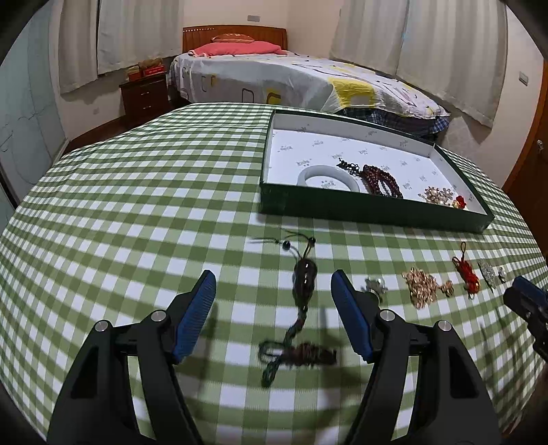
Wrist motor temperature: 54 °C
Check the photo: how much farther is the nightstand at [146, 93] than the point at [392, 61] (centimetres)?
21.7 centimeters.

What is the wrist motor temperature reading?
54 °C

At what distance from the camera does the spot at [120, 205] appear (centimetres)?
18.9 centimeters.

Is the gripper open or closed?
The gripper is open, with its black fingers spread apart.

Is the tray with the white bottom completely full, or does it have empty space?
It has plenty of empty space, with just a few small items in it.

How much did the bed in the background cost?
I can't tell the bed's price from a photo.

